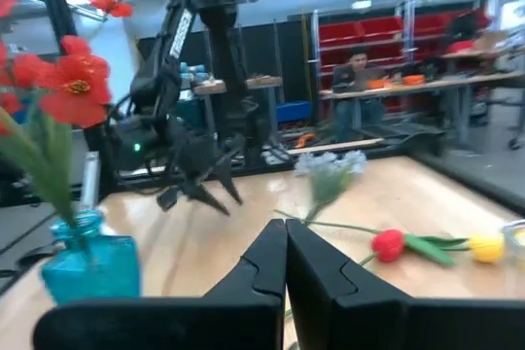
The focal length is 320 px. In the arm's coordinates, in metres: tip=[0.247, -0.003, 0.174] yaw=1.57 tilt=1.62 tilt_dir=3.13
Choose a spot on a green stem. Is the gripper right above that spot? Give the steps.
Green stem: at (333, 225)
Going straight down, the gripper lands: below the image
Error right in the image: about 0.088 m
Error up in the image: about 0.344 m
Image right, in the arm's axes = (cos(yaw), sin(yaw)) = (cos(1.57), sin(1.57)) = (0.001, 1.000)
Image up, in the arm's axes = (-sin(yaw), cos(yaw)) = (-1.000, 0.001)
Move = error right * image right + error up * image up = 0.088 * (0.001, 1.000) + 0.344 * (-1.000, 0.001) = (-0.344, 0.088) m
New position = tip + move = (0.247, -0.003) + (-0.344, 0.088) = (-0.097, 0.085) m
Distance to move = sqrt((-0.344)^2 + 0.088^2) = 0.355 m
Lined up (within 0.02 m)? 0.355 >= 0.02, so no
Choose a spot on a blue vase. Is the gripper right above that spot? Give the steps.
Blue vase: at (91, 270)
Going straight down, the gripper lands: below the image
Error right in the image: about -0.169 m
Error up in the image: about 0.141 m
Image right, in the arm's axes = (cos(yaw), sin(yaw)) = (cos(1.57), sin(1.57)) = (0.001, 1.000)
Image up, in the arm's axes = (-sin(yaw), cos(yaw)) = (-1.000, 0.001)
Move = error right * image right + error up * image up = -0.169 * (0.001, 1.000) + 0.141 * (-1.000, 0.001) = (-0.141, -0.169) m
New position = tip + move = (0.247, -0.003) + (-0.141, -0.169) = (0.106, -0.172) m
Distance to move = sqrt((-0.141)^2 + (-0.169)^2) = 0.220 m
Lined up (within 0.02 m)? 0.220 >= 0.02, so no
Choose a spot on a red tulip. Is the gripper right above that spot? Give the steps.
Red tulip: at (387, 243)
Going straight down, the gripper lands: below the image
Error right in the image: about 0.128 m
Error up in the image: about 0.237 m
Image right, in the arm's axes = (cos(yaw), sin(yaw)) = (cos(1.57), sin(1.57)) = (0.001, 1.000)
Image up, in the arm's axes = (-sin(yaw), cos(yaw)) = (-1.000, 0.001)
Move = error right * image right + error up * image up = 0.128 * (0.001, 1.000) + 0.237 * (-1.000, 0.001) = (-0.237, 0.128) m
New position = tip + move = (0.247, -0.003) + (-0.237, 0.128) = (0.010, 0.125) m
Distance to move = sqrt((-0.237)^2 + 0.128^2) = 0.269 m
Lined up (within 0.02 m)? 0.269 >= 0.02, so no
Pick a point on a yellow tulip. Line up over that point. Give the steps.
Yellow tulip: at (486, 249)
Going straight down, the gripper lands: below the image
Error right in the image: about 0.229 m
Error up in the image: about 0.212 m
Image right, in the arm's axes = (cos(yaw), sin(yaw)) = (cos(1.57), sin(1.57)) = (0.001, 1.000)
Image up, in the arm's axes = (-sin(yaw), cos(yaw)) = (-1.000, 0.001)
Move = error right * image right + error up * image up = 0.229 * (0.001, 1.000) + 0.212 * (-1.000, 0.001) = (-0.212, 0.229) m
New position = tip + move = (0.247, -0.003) + (-0.212, 0.229) = (0.035, 0.226) m
Distance to move = sqrt((-0.212)^2 + 0.229^2) = 0.312 m
Lined up before the move (within 0.02 m)? 0.312 >= 0.02, so no
